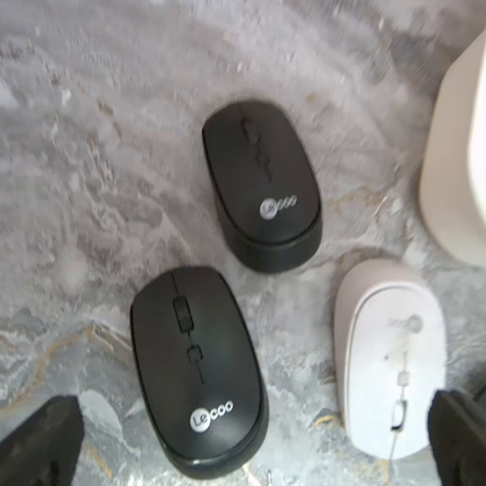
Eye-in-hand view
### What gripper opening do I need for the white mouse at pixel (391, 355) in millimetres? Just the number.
58

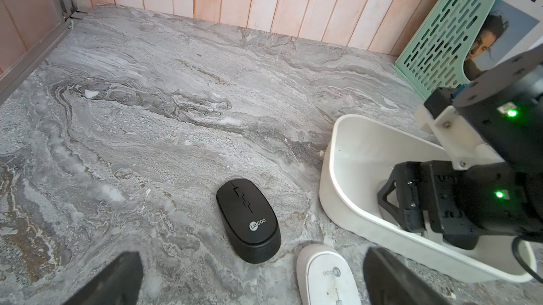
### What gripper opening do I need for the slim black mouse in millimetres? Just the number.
57

